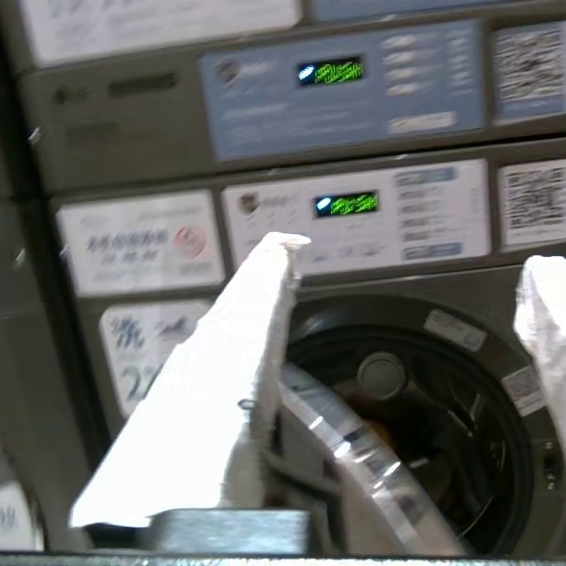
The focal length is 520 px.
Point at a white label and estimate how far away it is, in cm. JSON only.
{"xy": [140, 240], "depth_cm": 55.7}
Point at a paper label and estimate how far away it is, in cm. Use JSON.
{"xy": [423, 221], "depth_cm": 54.4}
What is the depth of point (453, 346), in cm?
61.1
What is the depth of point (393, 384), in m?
0.637
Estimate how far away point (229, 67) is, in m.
0.501
